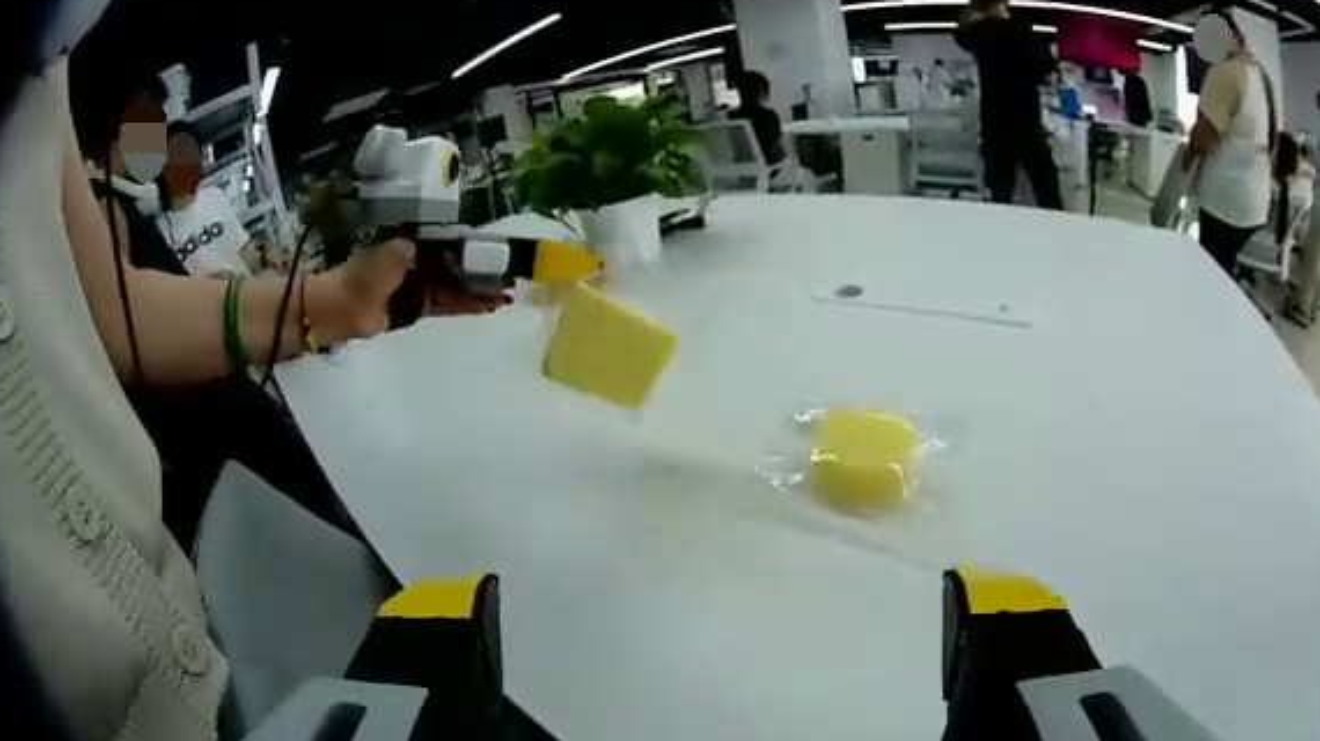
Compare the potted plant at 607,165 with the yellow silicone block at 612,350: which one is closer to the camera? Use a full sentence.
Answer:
For the potted plant at 607,165 versus the yellow silicone block at 612,350, closer to the camera is the yellow silicone block.
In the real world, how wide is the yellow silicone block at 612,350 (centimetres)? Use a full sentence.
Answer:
The breadth of the yellow silicone block at 612,350 is about 8.2 centimetres.
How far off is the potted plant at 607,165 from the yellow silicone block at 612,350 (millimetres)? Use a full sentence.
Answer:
The potted plant at 607,165 lies at a distance from the yellow silicone block at 612,350 of about 511 millimetres.
